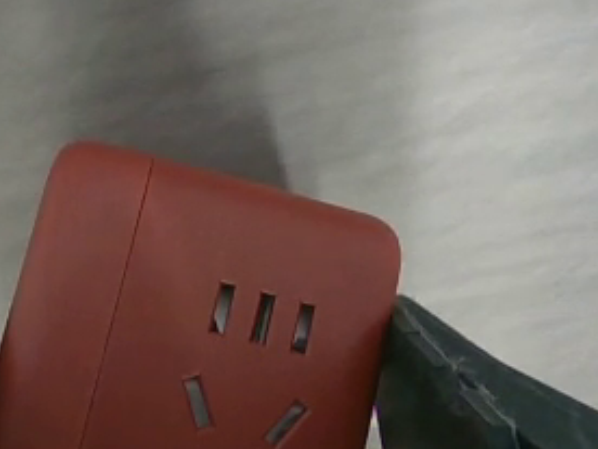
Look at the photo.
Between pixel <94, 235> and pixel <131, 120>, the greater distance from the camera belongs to pixel <131, 120>.
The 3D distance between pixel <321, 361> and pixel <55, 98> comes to 3 inches.
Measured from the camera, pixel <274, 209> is 5 inches away.
